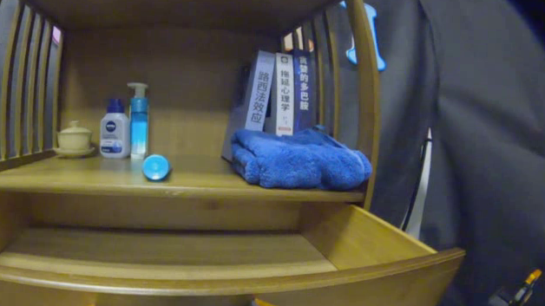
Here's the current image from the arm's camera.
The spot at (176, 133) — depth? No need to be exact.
Depth: 66 cm.

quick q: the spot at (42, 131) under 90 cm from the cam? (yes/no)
yes

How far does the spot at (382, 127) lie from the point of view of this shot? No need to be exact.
It's about 88 cm away.

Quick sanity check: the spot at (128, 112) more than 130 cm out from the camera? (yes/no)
no

